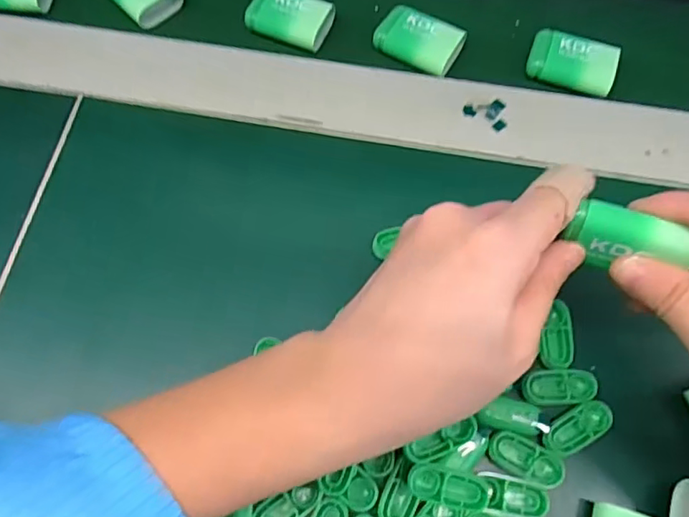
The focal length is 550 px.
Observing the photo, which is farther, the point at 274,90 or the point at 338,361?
the point at 274,90

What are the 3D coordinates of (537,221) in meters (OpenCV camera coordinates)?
(0.066, -0.013, 0.189)

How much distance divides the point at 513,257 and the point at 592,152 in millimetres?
176

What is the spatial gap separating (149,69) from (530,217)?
0.255 metres

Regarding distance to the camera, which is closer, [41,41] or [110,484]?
[110,484]

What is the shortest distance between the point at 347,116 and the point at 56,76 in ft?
0.585

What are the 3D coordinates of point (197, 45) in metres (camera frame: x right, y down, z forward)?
(-0.094, -0.137, 0.352)

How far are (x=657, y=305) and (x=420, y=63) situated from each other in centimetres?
20.4

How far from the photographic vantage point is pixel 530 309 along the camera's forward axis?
203 mm

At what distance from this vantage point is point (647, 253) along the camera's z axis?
209 millimetres

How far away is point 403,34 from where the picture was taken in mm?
340

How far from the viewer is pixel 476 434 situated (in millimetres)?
251

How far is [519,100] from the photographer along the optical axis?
1.084 ft

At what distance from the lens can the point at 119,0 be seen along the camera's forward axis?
348mm

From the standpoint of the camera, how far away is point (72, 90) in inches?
12.98

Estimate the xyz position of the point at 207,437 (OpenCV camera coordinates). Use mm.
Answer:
(-45, 59, 183)

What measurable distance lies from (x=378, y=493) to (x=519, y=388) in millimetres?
84

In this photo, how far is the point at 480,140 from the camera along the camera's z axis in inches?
12.61

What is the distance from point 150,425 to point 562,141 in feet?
0.873

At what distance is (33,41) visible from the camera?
341 millimetres

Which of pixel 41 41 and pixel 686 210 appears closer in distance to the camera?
pixel 686 210
